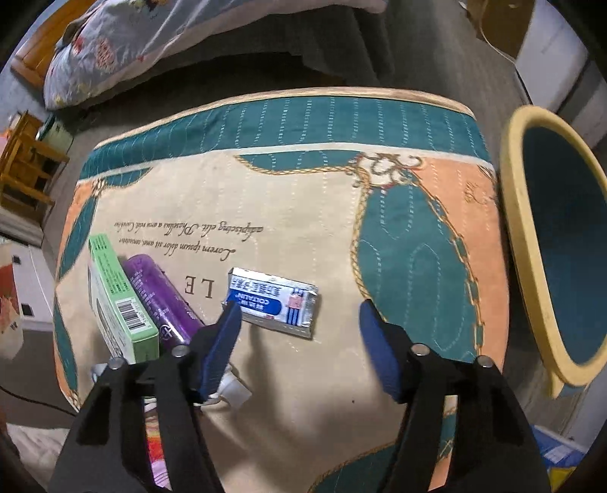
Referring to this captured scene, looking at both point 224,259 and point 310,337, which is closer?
point 310,337

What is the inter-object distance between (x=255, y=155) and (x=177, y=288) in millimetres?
115

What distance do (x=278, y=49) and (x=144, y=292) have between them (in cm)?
43.3

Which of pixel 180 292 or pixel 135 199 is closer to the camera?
pixel 180 292

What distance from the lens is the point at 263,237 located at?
0.483 feet

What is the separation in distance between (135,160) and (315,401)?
0.901ft

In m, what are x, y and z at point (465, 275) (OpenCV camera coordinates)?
(0.100, 0.017, 0.115)

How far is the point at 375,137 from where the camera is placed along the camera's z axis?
5.78 inches

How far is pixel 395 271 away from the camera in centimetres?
12.6

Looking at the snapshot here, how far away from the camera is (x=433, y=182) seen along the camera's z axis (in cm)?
13.1

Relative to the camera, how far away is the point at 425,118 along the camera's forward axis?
14.2 centimetres

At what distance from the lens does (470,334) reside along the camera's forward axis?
0.106 m

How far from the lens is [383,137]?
14.6cm

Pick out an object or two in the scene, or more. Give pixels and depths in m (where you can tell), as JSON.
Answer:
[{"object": "silver-and-blue sachet", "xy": [274, 302], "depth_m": 0.125}, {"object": "yellow-rimmed bin", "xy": [520, 243]}, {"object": "purple spray bottle", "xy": [161, 300], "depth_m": 0.128}, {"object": "green box", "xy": [120, 303], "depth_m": 0.102}]

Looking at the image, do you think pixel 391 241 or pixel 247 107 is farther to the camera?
pixel 247 107

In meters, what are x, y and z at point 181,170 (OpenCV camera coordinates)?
(-0.104, -0.068, 0.177)

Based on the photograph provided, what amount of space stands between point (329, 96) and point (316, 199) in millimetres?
97

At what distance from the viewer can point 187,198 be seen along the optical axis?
16.8 centimetres
